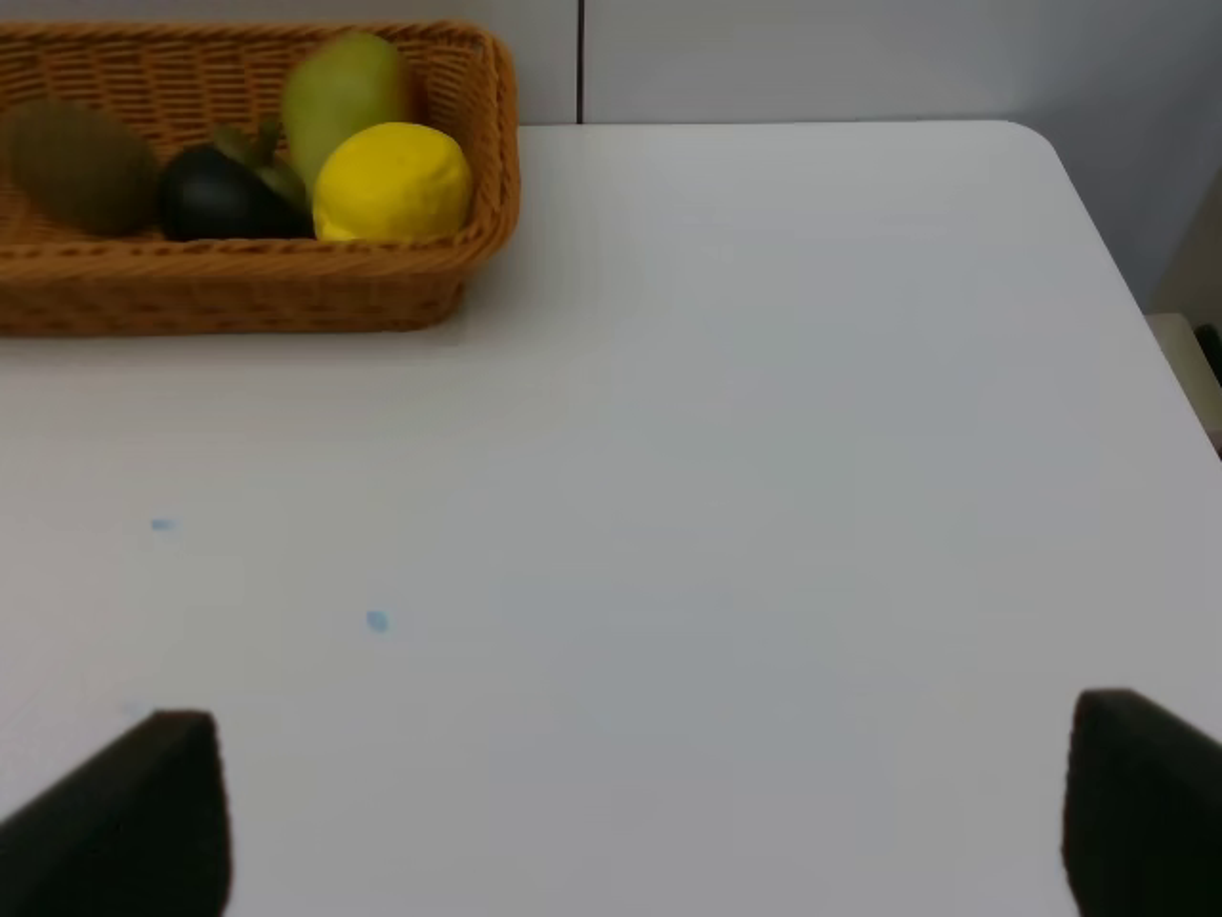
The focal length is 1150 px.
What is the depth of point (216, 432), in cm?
49.7
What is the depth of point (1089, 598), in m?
0.451
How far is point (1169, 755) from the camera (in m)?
0.100
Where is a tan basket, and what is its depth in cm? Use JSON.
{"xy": [176, 81], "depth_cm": 60.9}
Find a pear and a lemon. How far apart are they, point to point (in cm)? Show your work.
Pear: pixel (346, 90), depth ≈ 54.4 cm
Lemon: pixel (396, 180), depth ≈ 50.7 cm
Gap in the image plane ≈ 5.9 cm
Depth gap = 54.4 − 50.7 = 3.7 cm
Straight-line distance = √(gap in the image plane² + depth gap²) = √(5.9² + 3.7²) = 7.0 cm
